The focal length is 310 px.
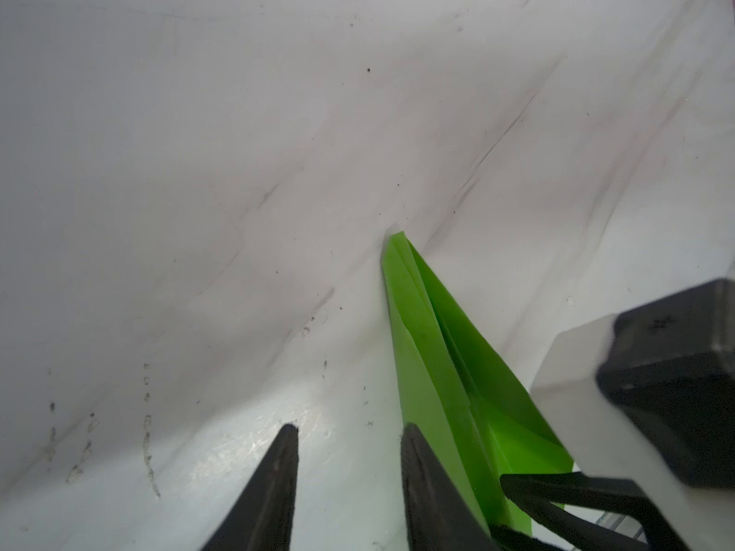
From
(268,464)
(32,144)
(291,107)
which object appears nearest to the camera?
(268,464)

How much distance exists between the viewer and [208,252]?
0.405 feet

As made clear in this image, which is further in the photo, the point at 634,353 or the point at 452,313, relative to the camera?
the point at 452,313

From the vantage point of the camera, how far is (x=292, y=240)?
0.141 metres

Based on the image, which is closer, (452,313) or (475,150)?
(452,313)

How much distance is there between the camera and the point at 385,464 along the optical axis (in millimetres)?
168

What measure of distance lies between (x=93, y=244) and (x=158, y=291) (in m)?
0.026

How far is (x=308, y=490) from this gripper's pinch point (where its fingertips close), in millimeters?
72

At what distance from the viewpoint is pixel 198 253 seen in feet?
0.399

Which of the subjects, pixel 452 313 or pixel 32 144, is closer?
pixel 32 144

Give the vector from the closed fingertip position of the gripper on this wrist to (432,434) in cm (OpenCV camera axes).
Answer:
(3.7, 2.3, 5.8)

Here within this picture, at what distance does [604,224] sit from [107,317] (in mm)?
343

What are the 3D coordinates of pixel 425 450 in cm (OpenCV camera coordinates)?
(1.5, 4.2, 8.2)

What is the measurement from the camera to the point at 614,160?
0.927 feet

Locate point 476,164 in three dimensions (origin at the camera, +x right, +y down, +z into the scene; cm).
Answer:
(6.8, -6.6, 19.9)

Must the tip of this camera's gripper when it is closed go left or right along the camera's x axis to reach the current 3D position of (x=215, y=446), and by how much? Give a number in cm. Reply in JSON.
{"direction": "left", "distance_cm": 5.7}

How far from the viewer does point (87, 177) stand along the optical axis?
0.104 meters

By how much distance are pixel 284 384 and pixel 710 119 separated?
56.1 centimetres

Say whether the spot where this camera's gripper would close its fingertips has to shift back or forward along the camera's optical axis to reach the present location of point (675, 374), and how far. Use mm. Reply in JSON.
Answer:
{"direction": "back", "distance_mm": 22}

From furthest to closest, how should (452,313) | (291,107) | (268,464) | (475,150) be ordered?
(475,150) > (452,313) > (291,107) > (268,464)

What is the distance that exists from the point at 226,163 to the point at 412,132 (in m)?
0.102

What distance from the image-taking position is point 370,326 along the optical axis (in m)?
0.162

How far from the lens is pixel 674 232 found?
13.47 inches

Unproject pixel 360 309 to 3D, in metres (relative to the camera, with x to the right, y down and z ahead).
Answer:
(-0.004, 0.016, 0.159)

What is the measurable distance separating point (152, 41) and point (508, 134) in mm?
204

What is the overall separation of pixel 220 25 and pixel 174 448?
6.41 inches

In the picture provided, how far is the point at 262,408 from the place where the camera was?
0.136 m
